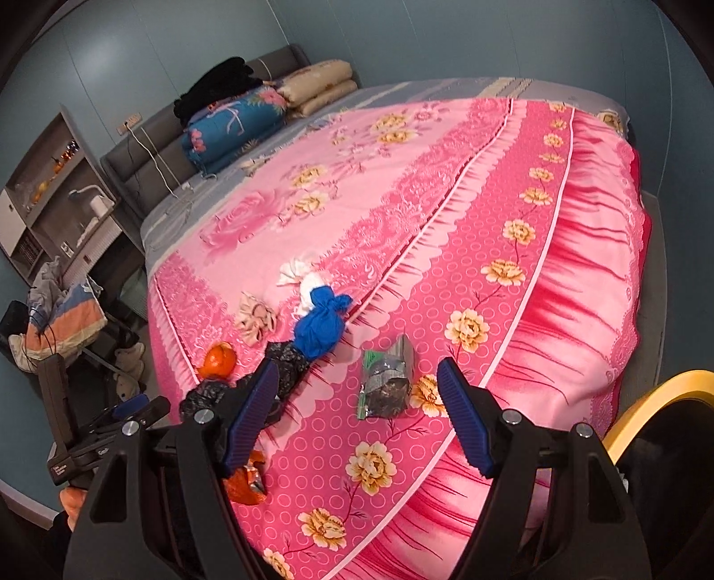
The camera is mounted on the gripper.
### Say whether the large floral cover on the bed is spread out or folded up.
Spread out

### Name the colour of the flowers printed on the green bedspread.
The bedspread is pink, not green, and the flowers along its border are yellow.

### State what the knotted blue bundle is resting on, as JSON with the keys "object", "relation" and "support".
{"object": "knotted blue bundle", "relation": "on", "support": "bed"}

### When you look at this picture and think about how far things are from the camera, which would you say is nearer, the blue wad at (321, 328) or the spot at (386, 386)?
the spot at (386, 386)

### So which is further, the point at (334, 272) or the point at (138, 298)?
the point at (138, 298)

